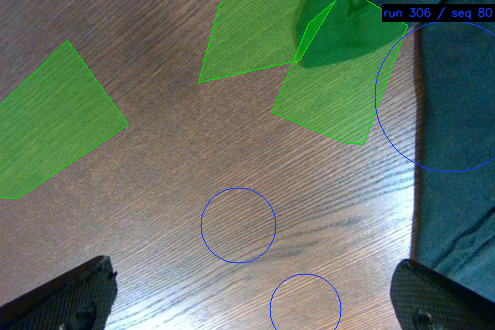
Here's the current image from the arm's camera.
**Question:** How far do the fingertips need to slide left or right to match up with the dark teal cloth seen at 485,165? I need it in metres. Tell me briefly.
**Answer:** Around 0.157 metres to the right.

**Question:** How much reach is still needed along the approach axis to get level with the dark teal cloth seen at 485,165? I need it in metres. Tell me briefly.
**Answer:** I'd say 0.111 metres.

